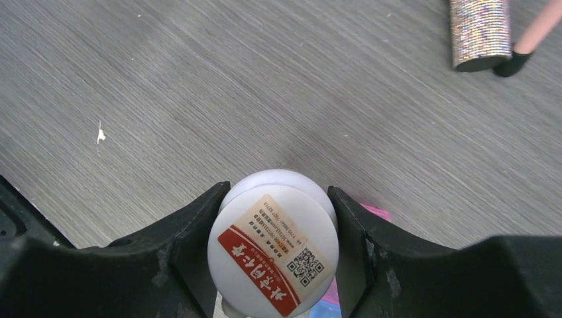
Operator: Find the distance between the white round bottle at (273, 254) and pixel (447, 108).
(1) 9.4 inches
(2) 13.9 inches
Robot: (1)
Operator: distance camera the white round bottle at (273, 254)
(1) 1.9 inches
(2) 3.3 inches
Robot: (2)
Operator: Pixel (223, 113) and pixel (100, 122): distance?
(1) 5.0 inches
(2) 11.0 inches
(3) 2.3 inches
Robot: (1)
